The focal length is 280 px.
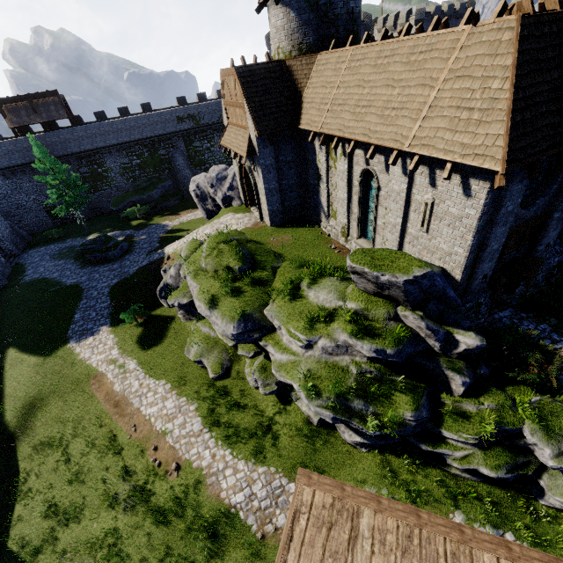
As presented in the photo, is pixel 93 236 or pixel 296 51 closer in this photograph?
pixel 296 51

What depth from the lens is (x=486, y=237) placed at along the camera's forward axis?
983 centimetres

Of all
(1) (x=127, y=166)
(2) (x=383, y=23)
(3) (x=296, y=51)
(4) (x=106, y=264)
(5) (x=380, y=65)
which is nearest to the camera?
(5) (x=380, y=65)

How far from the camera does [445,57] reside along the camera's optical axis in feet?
30.8

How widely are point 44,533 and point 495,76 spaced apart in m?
23.9

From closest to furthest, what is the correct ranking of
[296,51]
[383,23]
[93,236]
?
[296,51], [93,236], [383,23]

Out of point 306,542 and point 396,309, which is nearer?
point 306,542

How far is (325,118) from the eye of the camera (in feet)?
47.2

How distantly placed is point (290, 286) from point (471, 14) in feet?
37.2

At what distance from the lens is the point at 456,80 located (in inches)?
353

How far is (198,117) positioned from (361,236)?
3443 cm

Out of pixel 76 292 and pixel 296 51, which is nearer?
pixel 296 51

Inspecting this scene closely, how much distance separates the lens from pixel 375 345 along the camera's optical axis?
9.77 m

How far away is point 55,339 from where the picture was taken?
1945cm

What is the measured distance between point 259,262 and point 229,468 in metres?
9.44

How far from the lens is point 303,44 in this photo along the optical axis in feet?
52.0

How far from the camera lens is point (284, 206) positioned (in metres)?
19.5

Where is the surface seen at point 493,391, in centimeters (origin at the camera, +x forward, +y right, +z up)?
(1006, 756, -391)

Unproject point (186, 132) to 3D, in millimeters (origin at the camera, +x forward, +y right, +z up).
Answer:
(39125, -13266, 20724)

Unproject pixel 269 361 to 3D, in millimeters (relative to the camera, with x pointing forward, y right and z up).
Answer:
(13289, -561, -3800)

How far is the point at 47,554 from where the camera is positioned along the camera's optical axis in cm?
1185

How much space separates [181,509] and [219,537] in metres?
1.91

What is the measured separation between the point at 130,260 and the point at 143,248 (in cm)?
276
